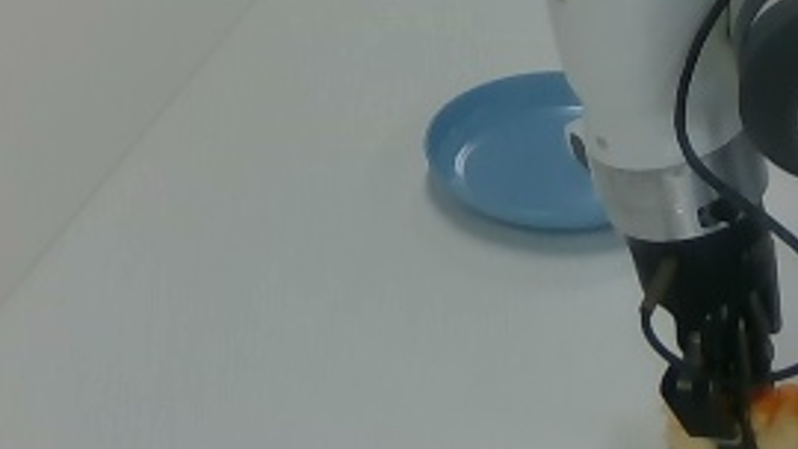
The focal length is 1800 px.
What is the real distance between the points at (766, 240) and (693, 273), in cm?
4.6
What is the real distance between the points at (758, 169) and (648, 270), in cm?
8.1
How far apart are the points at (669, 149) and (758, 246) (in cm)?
9.4
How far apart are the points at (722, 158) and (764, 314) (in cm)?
15.3
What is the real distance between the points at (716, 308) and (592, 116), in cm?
13.1
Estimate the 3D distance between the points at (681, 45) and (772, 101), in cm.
7.8
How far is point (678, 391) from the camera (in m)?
0.97
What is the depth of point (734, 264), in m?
0.95
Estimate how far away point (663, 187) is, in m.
0.91
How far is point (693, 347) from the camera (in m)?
0.98
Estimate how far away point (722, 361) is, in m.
0.99
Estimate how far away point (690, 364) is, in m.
0.97
